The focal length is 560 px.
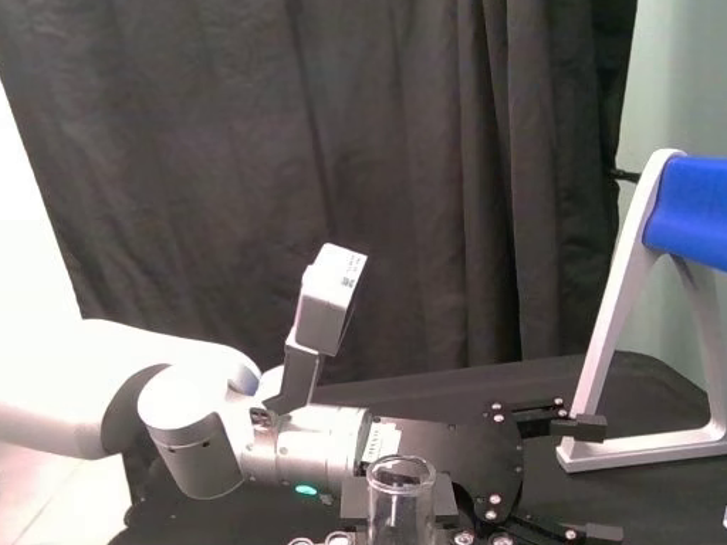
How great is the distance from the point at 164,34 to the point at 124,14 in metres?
0.096

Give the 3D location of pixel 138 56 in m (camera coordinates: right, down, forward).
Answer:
(-0.472, -0.454, 1.187)

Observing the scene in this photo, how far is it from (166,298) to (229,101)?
0.484 meters

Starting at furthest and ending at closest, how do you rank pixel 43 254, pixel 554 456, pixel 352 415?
pixel 43 254, pixel 554 456, pixel 352 415

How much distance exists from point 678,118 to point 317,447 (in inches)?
40.07

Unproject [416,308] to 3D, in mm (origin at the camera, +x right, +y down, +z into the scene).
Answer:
(116, 80, 1220)

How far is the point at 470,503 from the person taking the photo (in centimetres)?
30.9

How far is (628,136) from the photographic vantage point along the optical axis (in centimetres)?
123.6

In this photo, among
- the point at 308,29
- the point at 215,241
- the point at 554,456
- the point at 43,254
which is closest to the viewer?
the point at 554,456

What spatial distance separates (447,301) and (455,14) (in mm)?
528

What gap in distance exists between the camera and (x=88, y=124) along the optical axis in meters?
1.255

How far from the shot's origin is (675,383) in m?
0.628

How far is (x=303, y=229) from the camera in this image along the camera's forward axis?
1.221 m

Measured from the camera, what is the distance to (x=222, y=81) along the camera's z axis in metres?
1.168

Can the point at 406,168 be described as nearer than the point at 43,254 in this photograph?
Yes

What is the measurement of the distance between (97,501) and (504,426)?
70.49 inches

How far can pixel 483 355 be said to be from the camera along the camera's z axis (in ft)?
3.394

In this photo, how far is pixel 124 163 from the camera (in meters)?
1.260

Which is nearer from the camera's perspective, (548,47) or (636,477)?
(636,477)

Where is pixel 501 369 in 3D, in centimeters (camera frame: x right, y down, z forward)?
(17.9, 12.7, 72.0)

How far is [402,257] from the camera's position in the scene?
1.200m

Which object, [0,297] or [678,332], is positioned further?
[0,297]

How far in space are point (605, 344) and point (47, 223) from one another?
4.220ft
